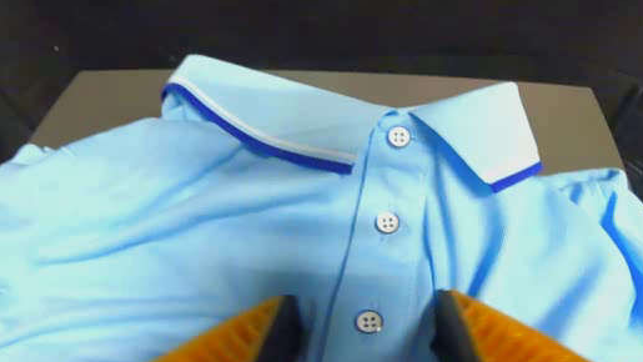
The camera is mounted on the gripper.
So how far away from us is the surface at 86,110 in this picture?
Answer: Close to 24.6 cm.
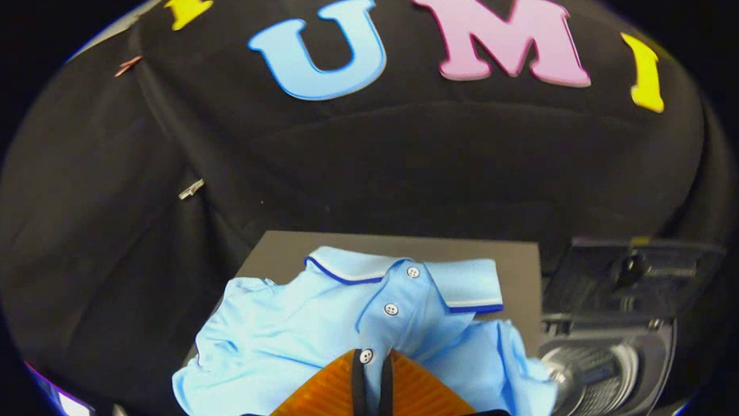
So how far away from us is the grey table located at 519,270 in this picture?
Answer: Close to 23.4 cm.
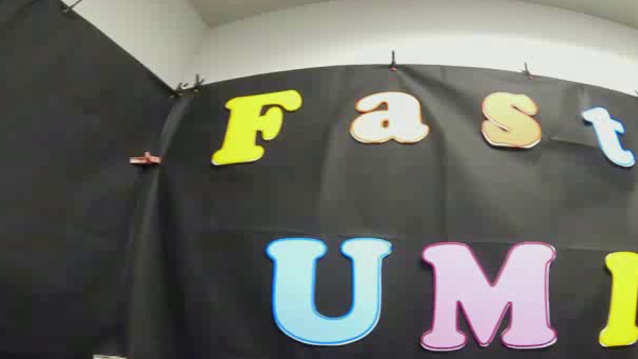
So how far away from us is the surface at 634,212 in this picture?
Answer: Close to 74.1 cm.
